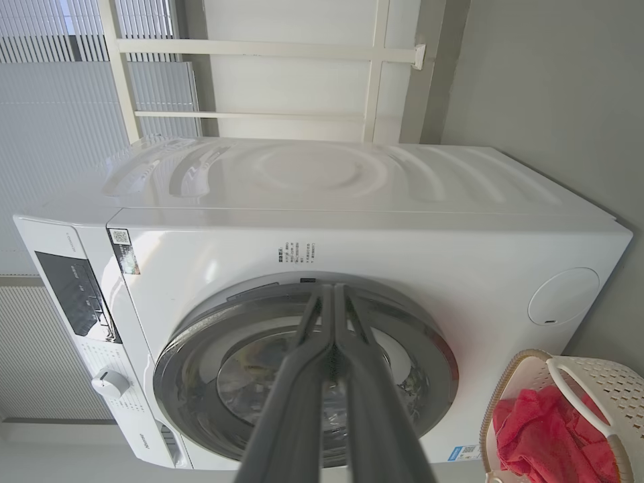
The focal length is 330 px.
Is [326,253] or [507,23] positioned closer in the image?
[326,253]

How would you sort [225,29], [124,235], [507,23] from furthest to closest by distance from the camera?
1. [225,29]
2. [507,23]
3. [124,235]

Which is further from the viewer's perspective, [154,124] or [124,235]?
[154,124]

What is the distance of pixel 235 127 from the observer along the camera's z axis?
3.607ft

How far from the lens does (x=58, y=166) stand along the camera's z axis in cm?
112.4

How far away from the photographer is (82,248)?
0.360 meters

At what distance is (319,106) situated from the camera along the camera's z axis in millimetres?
1075

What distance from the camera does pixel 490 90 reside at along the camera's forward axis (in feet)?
2.468

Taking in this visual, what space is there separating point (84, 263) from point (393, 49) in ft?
3.175

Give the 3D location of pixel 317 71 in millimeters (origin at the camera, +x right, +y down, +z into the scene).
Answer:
(-14, -531, 1021)

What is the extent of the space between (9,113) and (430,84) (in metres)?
1.342

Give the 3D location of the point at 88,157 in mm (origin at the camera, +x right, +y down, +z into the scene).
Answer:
(-807, -290, 1115)

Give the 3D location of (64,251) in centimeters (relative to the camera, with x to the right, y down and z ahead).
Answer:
(-29.0, 1.2, 36.3)

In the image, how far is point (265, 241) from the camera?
0.360 meters

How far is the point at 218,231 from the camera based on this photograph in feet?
1.159

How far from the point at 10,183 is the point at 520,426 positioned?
5.323 ft

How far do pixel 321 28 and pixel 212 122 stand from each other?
1.472 ft

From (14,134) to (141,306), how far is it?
1.146m

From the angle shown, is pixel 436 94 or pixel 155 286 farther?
pixel 436 94

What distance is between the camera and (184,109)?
1.051 m

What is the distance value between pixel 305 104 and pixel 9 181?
1.096m

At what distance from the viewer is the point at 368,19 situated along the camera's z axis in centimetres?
95.2

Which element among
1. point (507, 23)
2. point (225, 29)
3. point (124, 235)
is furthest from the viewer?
point (225, 29)
